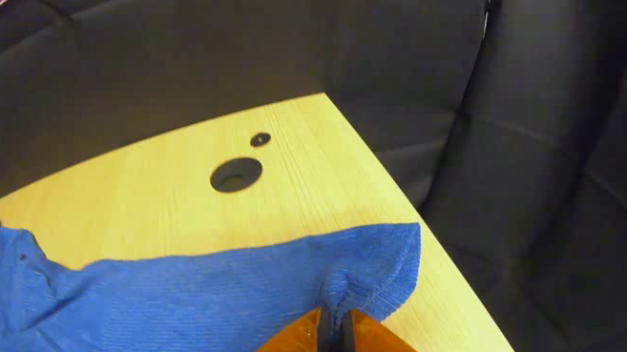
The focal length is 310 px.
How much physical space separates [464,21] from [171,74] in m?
0.437

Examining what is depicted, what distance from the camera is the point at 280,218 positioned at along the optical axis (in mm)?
249

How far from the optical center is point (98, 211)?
0.909ft

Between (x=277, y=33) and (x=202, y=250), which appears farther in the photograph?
(x=277, y=33)

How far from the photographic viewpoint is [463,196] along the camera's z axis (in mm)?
623

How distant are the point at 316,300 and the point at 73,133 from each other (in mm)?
420

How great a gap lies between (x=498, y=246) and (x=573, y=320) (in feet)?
1.046

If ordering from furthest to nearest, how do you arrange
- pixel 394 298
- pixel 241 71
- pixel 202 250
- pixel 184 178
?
pixel 241 71, pixel 184 178, pixel 202 250, pixel 394 298

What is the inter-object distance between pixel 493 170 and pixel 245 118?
0.475 metres

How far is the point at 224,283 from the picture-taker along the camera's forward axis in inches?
7.67

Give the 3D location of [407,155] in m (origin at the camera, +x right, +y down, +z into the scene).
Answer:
(0.183, -0.048, 0.578)

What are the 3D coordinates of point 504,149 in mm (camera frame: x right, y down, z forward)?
(356, -63, 492)

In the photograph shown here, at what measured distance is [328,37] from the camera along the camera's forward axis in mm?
366

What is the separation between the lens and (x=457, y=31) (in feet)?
1.302

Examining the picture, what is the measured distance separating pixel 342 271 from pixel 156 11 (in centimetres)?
36.1

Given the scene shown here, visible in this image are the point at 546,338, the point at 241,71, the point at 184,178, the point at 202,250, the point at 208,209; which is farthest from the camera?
the point at 546,338

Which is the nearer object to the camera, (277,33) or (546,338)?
(277,33)

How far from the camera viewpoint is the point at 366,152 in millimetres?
315

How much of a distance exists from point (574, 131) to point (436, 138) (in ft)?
0.916

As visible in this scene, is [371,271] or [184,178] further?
[184,178]

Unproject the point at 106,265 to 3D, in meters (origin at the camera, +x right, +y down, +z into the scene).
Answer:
(-0.176, 0.081, 0.204)

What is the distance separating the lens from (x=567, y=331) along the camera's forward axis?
47.6cm

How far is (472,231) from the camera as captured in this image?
2.207ft
